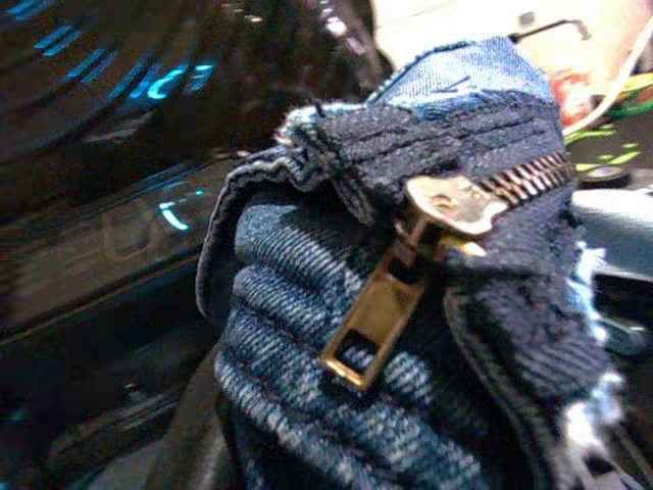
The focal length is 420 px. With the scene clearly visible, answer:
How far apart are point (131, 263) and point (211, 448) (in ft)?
0.82

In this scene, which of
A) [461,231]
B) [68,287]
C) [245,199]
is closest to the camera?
[461,231]

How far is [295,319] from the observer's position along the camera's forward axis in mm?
62

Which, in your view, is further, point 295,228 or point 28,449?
point 28,449

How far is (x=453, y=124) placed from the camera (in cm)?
6.8

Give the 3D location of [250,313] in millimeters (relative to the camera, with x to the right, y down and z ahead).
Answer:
(-13, 11, 67)

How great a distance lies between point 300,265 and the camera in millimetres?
64

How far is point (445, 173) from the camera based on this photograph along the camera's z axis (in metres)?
0.06

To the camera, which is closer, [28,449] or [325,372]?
[325,372]

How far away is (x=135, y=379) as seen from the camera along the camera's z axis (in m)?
0.30

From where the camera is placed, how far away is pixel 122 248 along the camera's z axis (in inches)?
11.09

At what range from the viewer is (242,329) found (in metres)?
0.07

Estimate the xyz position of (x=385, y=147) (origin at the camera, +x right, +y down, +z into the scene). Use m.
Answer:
(0.008, -0.014, 0.062)

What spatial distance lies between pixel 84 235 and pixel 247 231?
26.0cm

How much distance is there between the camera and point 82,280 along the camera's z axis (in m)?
0.28

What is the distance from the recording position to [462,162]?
0.216 ft

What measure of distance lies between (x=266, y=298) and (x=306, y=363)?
1.2 centimetres

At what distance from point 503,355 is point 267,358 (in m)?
0.03

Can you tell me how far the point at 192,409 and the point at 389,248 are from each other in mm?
40

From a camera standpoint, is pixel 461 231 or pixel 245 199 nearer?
pixel 461 231

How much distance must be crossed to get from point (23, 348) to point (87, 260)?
0.216 feet

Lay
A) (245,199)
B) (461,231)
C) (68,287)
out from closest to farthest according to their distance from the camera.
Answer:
(461,231)
(245,199)
(68,287)

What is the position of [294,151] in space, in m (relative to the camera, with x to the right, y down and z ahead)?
(-0.006, -0.015, 0.066)
